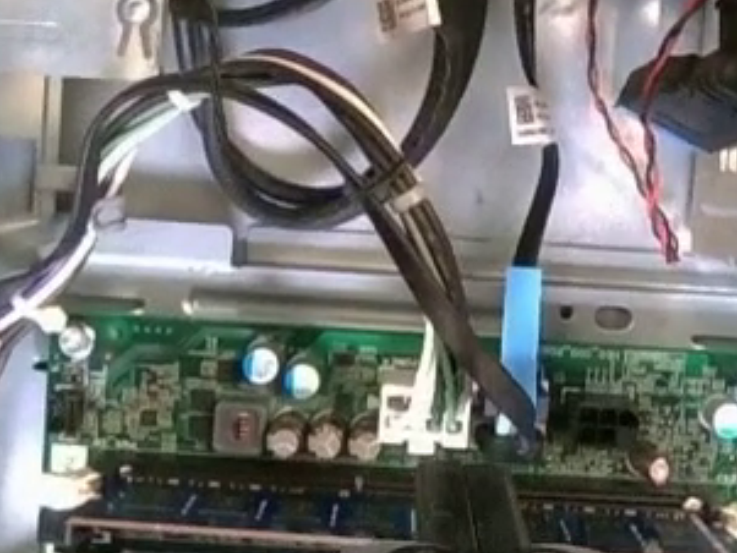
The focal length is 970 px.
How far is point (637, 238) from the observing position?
233 mm

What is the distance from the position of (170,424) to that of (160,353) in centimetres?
1.6

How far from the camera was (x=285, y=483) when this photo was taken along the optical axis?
8.70 inches

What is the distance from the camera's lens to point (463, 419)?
211 millimetres

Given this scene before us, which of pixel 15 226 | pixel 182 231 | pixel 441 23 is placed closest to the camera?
pixel 441 23

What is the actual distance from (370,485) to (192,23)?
0.358 ft

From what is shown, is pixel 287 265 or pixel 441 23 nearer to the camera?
pixel 441 23

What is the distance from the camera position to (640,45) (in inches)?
8.94

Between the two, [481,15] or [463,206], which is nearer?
[481,15]

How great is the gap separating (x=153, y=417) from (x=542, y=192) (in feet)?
0.34

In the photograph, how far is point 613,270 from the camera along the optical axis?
235 millimetres

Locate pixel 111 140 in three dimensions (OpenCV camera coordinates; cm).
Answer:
(-5.1, -2.7, 19.2)

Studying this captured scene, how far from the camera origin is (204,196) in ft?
0.77

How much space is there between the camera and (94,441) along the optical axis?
0.747ft

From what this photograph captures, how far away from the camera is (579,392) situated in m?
0.23

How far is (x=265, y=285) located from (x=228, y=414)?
3.2 cm

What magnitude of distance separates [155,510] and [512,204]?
107 mm

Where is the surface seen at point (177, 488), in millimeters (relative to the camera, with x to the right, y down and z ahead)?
(-43, 47, 222)

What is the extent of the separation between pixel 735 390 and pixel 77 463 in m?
0.15

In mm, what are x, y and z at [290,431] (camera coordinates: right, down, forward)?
(-17, 34, 216)

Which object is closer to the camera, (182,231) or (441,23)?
(441,23)

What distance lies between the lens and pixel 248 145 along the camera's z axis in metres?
0.23

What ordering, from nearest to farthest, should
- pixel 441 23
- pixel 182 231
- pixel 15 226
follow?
pixel 441 23
pixel 15 226
pixel 182 231
